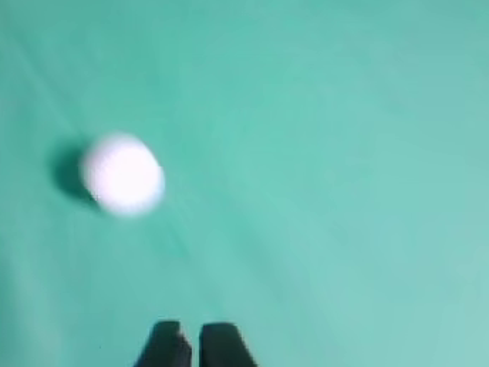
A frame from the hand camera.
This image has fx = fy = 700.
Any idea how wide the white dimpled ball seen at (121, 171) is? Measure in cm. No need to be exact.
4 cm
